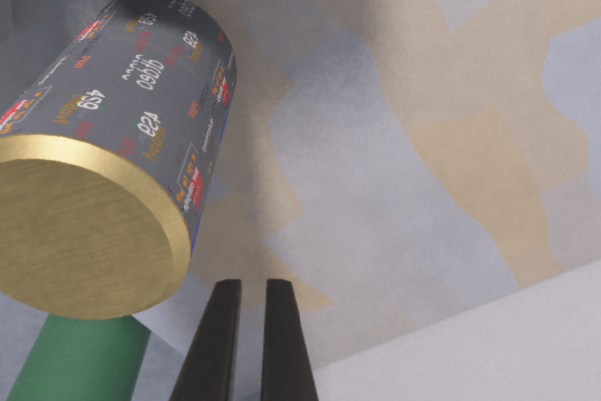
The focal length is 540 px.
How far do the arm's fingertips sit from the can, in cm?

5 cm.

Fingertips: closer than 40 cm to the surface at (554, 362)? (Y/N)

Y.

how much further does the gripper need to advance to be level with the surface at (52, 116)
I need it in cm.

3 cm.

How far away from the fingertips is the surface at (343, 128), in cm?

15 cm.

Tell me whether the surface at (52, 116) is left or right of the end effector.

Left.

